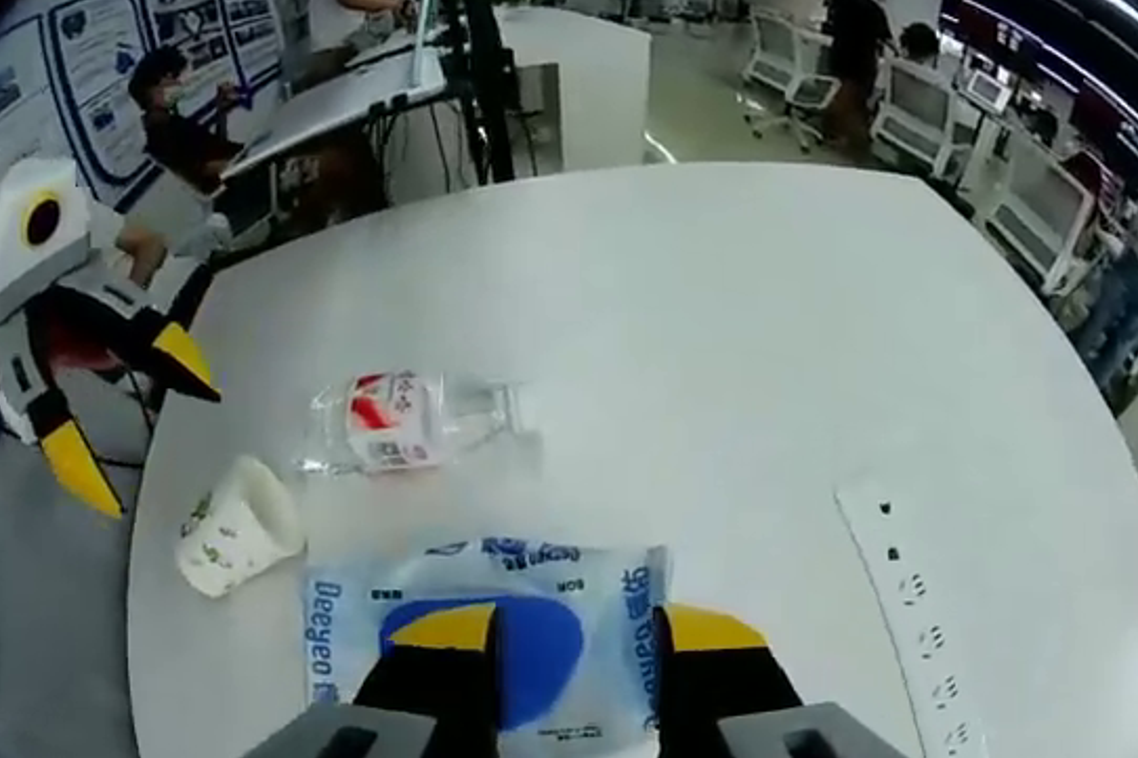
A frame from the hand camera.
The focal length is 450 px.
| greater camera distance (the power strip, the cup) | The power strip |
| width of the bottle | 5.6 cm |
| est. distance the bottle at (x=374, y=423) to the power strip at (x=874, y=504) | 32.5 cm |
